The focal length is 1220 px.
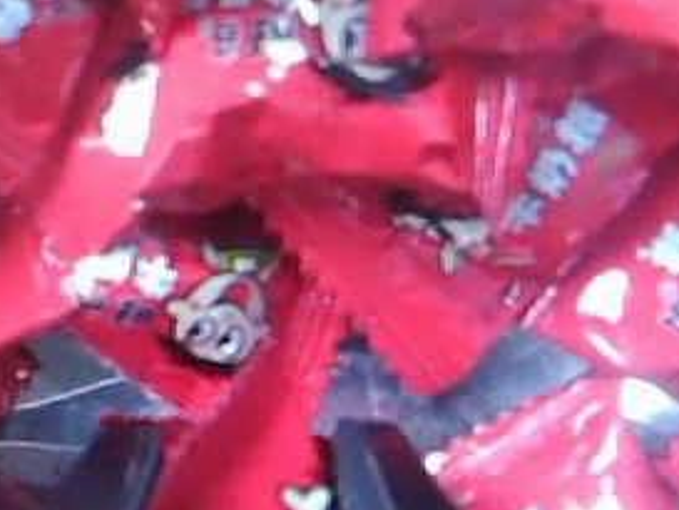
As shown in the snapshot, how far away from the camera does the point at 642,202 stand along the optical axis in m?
0.127

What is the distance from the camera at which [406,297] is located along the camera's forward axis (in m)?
0.125

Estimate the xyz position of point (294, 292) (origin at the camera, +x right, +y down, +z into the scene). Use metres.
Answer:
(-0.005, 0.004, 0.128)

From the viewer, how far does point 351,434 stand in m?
0.113

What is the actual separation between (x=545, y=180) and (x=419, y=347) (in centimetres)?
2.3

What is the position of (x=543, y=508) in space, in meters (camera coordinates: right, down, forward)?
(0.017, 0.022, 0.109)

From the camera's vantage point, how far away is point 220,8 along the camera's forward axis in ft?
0.347

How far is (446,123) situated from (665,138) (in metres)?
0.029

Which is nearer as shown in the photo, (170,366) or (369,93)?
(369,93)

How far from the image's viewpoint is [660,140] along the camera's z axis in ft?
0.395

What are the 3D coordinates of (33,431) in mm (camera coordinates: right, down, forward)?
(-33, 19, 133)

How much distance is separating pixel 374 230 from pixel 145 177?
0.079 ft

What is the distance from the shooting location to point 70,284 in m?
0.119

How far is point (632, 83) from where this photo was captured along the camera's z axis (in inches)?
4.46

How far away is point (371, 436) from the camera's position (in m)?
0.113

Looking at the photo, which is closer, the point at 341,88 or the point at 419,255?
the point at 341,88

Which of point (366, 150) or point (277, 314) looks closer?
point (366, 150)

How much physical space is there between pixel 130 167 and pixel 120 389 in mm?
29

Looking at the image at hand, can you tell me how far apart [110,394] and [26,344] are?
0.035 ft

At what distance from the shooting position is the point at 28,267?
0.120 m
